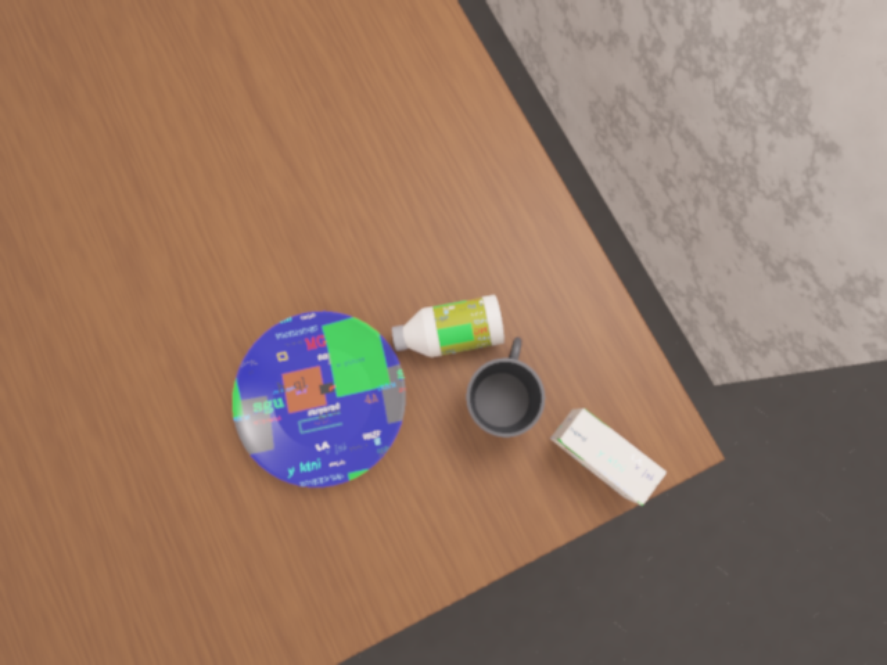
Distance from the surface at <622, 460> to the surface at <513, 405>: 15 centimetres
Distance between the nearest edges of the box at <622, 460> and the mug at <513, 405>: 3 centimetres
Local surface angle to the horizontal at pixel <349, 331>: 25 degrees
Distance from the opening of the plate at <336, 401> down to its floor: 2 centimetres
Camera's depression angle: 81 degrees
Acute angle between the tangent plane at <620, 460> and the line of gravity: 90 degrees
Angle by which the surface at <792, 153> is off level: 90 degrees
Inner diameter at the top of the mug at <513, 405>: 8 centimetres
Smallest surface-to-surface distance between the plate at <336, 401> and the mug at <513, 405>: 8 centimetres
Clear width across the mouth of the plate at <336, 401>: 21 centimetres
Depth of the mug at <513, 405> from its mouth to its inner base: 8 centimetres
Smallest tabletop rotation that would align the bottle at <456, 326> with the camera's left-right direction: 10 degrees
